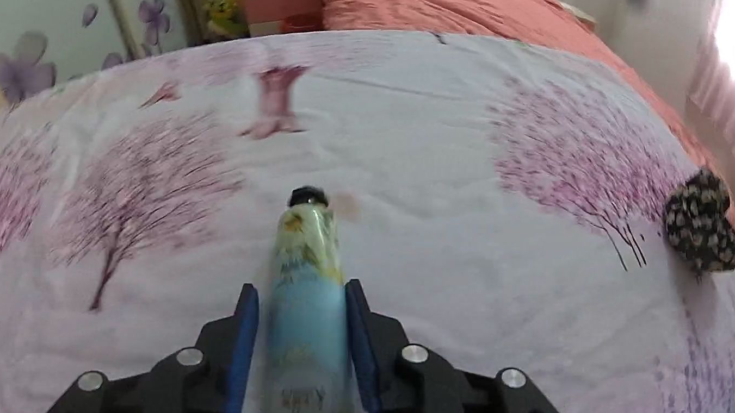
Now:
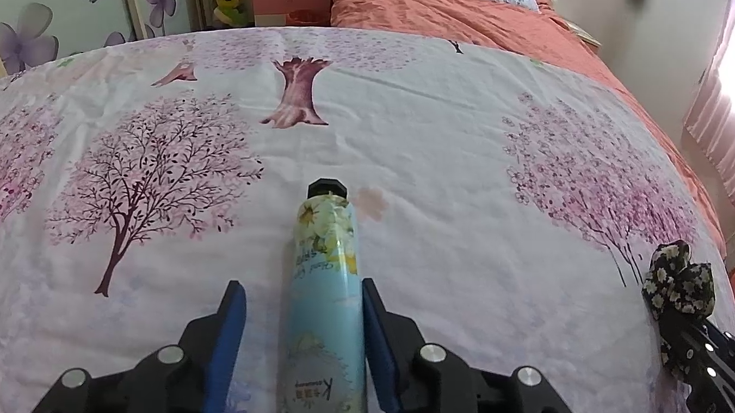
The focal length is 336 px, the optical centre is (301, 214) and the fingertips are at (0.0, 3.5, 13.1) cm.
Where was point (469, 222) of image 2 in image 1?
[452, 218]
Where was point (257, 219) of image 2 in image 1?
[235, 231]
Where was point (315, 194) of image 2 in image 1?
[296, 202]
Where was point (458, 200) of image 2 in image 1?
[440, 195]
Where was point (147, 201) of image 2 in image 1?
[133, 221]
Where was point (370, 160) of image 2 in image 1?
[348, 163]
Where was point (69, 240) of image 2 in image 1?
[66, 262]
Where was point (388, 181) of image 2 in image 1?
[366, 182]
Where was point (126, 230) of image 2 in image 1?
[115, 249]
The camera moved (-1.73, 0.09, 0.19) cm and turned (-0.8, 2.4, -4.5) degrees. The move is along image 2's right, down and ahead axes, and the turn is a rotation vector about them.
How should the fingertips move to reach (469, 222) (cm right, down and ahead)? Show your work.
Match in image 1: (452, 218)
Lens distortion: too large to triangulate
Estimated depth: about 14.7 cm
Right of the camera: about 8.1 cm
Down from the camera: about 0.4 cm
From the fingertips = (right, down, depth) - fingertips = (8.1, 0.4, 14.7) - (0.0, 3.5, 13.1) = (8.1, -3.1, 1.6) cm
Is that point where the fingertips would close? no
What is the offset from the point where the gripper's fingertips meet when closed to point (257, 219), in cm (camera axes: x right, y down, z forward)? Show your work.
Match in image 1: (235, 231)
Lens distortion: small
Corrected for the turn = (235, 231) rotated by (0.8, -2.4, 4.5) degrees = (219, 221)
Shift in x = 219 - 257 = -38 px
Pixels from centre = 219 - 301 = -82 px
Depth = (focal length * move right - pixels from centre * move ahead) / shift = (336 * (-1.73) - (-82) * 0.19) / (-38) = (-581.28 - (-15.58)) / (-38) = -565.7 / (-38) = 14.9 cm
Right of the camera = (x - centre x) * depth / focal length = (257 - 301) * 14.9 / 336 = -2.0 cm
Down from the camera = (y - centre y) * depth / focal length = (219 - 214) * 14.9 / 336 = 0.2 cm
From the fingertips = (right, down, depth) - fingertips = (-2.0, 0.2, 14.9) - (0.0, 3.5, 13.1) = (-2.0, -3.3, 1.8) cm
Is that point where the fingertips would close? no
